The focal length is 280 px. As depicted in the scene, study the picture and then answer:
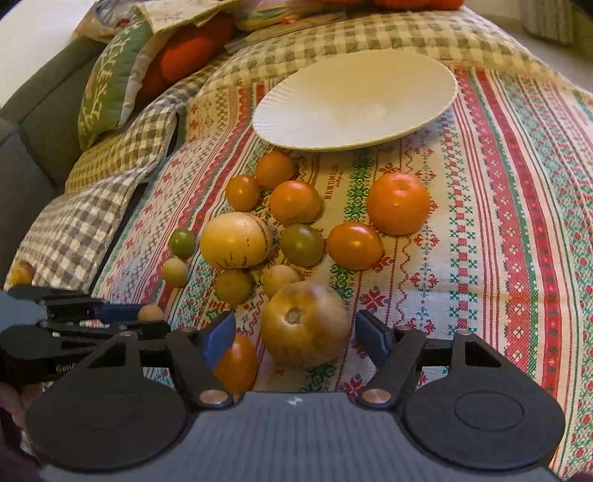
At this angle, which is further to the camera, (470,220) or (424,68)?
(424,68)

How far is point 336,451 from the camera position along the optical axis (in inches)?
1.58

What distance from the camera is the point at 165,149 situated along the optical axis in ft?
1.27

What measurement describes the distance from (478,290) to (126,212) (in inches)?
17.41

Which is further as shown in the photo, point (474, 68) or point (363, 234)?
point (474, 68)

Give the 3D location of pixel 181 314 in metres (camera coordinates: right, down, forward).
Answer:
(-0.099, 0.055, 0.224)

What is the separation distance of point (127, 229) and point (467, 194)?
0.41 m

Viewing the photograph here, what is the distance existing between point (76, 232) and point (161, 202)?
15.1 centimetres

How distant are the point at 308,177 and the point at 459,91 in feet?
0.70

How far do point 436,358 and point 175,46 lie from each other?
683 mm

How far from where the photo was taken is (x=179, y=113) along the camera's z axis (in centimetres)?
41.0

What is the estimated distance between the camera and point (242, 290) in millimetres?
197

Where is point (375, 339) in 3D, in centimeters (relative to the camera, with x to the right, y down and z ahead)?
(3.2, 3.5, 10.3)

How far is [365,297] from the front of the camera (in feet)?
0.56

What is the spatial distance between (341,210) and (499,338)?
152mm

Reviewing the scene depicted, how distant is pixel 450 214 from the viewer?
0.580ft

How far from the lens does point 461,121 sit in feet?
0.72

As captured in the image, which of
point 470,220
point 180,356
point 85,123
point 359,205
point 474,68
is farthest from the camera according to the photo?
point 85,123

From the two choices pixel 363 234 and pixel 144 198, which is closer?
pixel 363 234

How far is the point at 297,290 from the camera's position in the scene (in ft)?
0.50

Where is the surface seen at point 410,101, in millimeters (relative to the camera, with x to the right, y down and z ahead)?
(118, -153, 231)

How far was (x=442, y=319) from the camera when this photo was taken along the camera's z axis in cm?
14.4

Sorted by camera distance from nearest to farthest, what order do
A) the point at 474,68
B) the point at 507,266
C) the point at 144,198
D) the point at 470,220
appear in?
the point at 507,266, the point at 470,220, the point at 474,68, the point at 144,198
